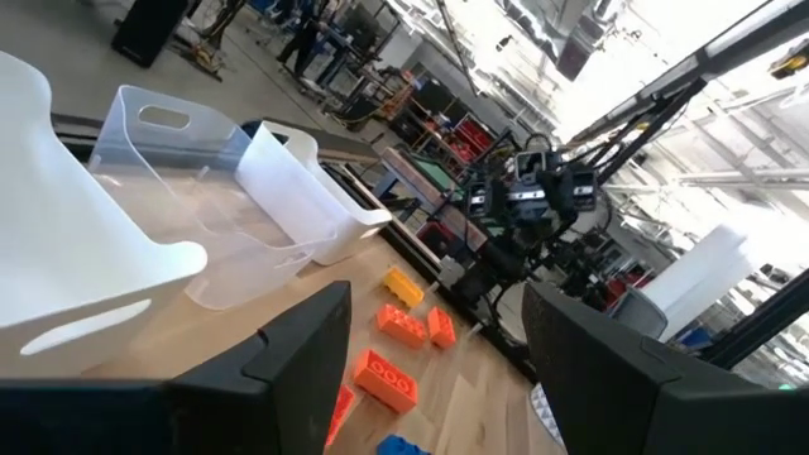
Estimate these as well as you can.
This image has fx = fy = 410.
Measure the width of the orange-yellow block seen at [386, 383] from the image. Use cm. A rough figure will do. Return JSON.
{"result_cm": 3}
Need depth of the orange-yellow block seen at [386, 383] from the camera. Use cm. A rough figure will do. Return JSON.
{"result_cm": 38}
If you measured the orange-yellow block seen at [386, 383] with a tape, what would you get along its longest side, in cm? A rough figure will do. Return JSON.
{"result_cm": 7}
